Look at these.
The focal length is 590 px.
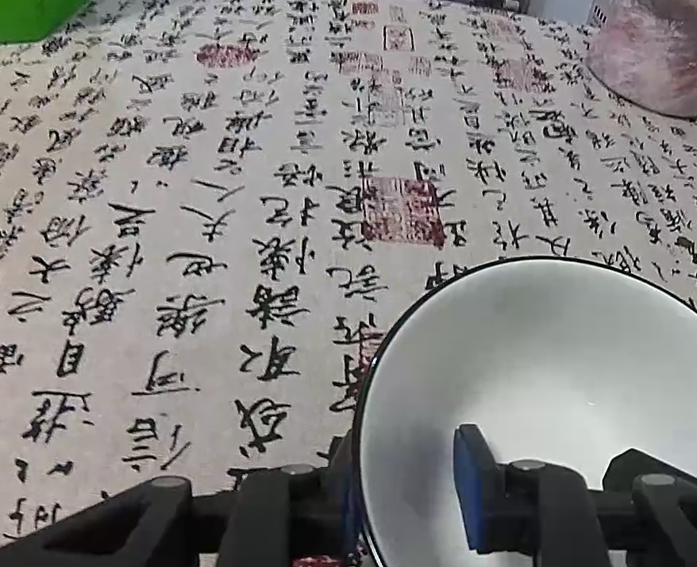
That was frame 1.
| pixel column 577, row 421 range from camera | 0.167 m |
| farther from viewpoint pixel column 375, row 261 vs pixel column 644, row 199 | pixel column 644, row 199 |
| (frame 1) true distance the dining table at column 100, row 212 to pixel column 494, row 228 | 0.197 m |
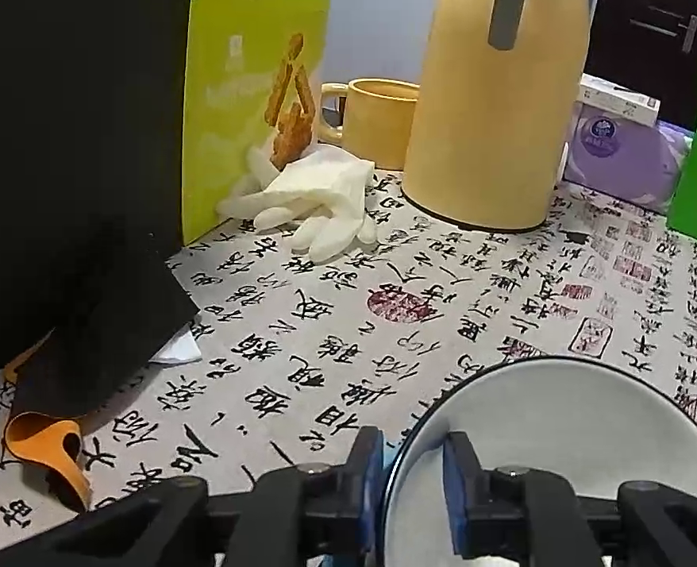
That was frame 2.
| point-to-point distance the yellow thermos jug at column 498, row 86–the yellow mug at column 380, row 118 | 0.171 m |
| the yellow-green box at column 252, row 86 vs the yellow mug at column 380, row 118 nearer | the yellow-green box |
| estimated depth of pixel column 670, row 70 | 4.082 m |
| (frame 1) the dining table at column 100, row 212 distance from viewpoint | 0.275 m |
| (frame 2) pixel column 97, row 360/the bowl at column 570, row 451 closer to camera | the bowl at column 570, row 451 |
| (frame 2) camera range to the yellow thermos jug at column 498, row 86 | 0.454 m |
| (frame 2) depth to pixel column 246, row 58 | 0.424 m |
